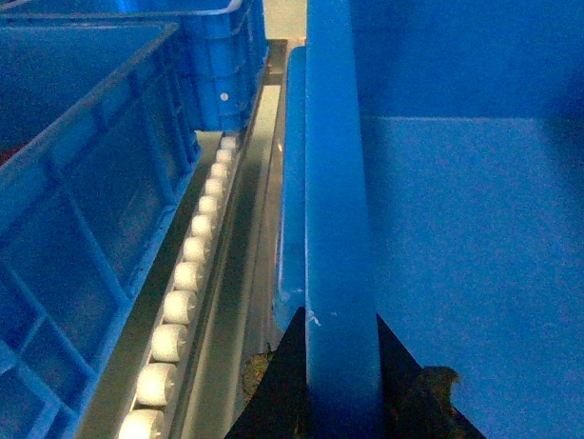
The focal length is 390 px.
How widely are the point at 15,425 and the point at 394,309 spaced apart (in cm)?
23.2

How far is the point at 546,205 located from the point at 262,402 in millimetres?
294

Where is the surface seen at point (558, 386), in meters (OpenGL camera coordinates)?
(0.157, -0.098, -0.217)

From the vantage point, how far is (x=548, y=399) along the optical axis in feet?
0.699

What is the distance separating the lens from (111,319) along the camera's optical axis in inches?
12.33

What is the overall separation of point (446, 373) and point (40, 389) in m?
0.252

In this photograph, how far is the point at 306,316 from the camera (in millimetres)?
78

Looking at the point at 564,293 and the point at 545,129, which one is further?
the point at 545,129

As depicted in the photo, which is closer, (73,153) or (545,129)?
(73,153)

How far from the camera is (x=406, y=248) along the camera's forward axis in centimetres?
26.8

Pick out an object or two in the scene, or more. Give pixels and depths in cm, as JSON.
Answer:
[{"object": "roller lane", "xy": [184, 298], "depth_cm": 35.3}]

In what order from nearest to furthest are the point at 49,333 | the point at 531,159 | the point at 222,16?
the point at 49,333 < the point at 531,159 < the point at 222,16

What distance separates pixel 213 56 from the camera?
0.502 metres

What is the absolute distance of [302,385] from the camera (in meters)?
0.074

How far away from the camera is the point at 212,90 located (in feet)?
1.740

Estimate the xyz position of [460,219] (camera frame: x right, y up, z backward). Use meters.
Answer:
(0.125, 0.000, -0.280)

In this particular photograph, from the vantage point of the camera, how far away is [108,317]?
0.309 metres

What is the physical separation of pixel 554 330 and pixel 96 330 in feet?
1.048
